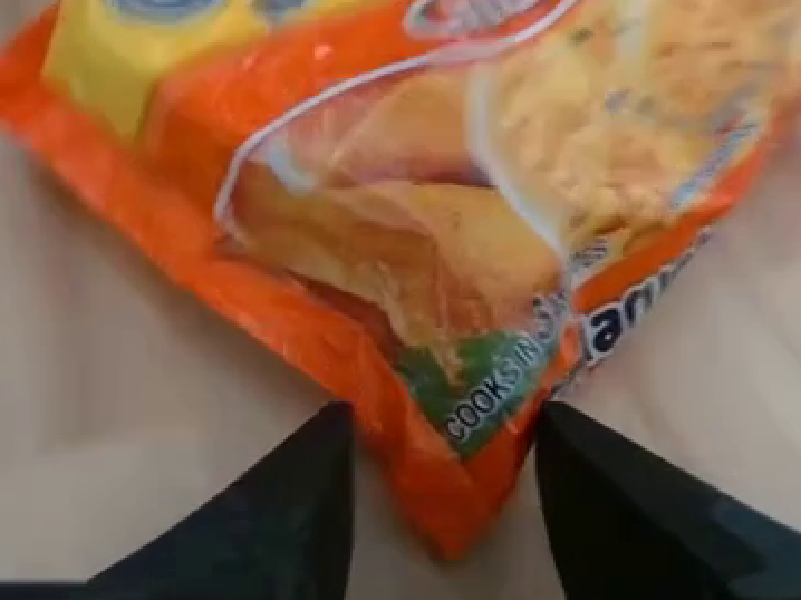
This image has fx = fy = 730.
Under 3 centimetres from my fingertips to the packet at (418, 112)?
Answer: no
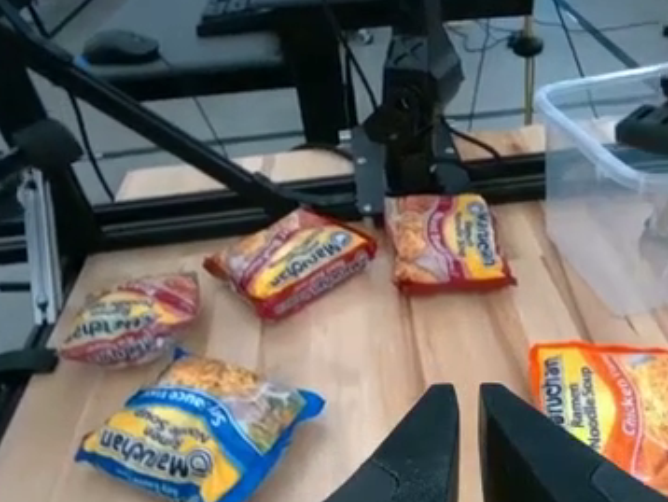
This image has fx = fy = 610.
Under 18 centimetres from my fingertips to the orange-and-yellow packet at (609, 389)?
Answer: no
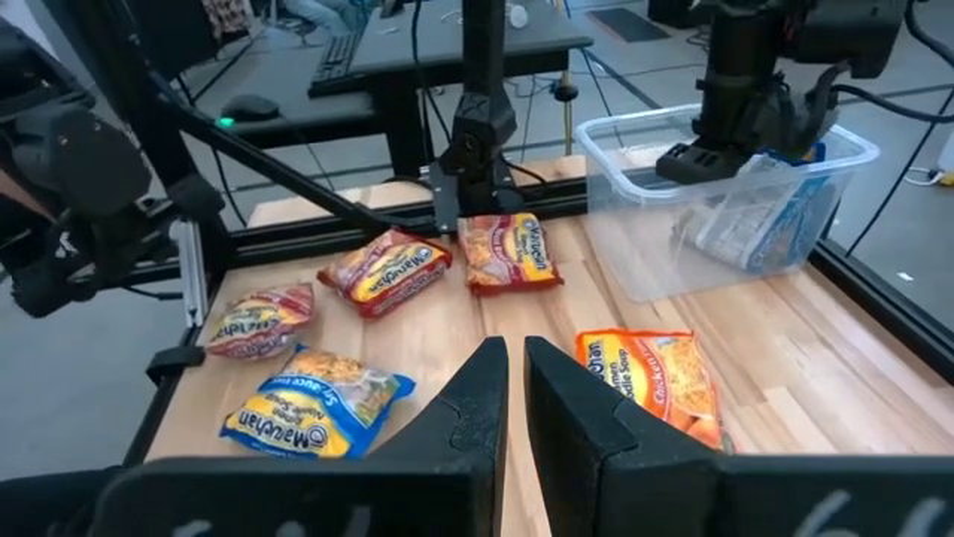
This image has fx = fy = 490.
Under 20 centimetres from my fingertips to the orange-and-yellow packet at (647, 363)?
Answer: no
